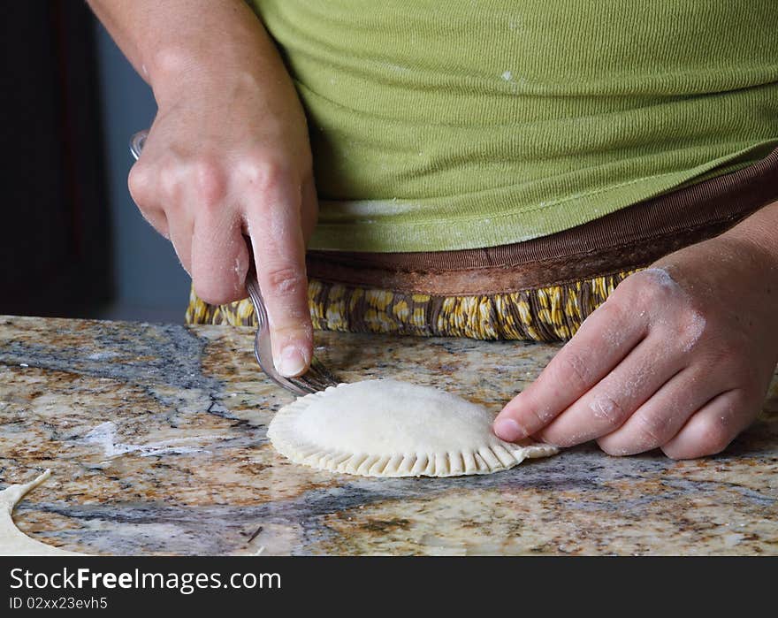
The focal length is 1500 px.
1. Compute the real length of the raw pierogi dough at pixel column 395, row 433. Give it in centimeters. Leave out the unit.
12.9
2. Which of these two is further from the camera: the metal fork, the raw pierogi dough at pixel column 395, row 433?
metal fork
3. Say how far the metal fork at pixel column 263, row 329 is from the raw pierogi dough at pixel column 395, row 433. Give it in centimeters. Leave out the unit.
13.4
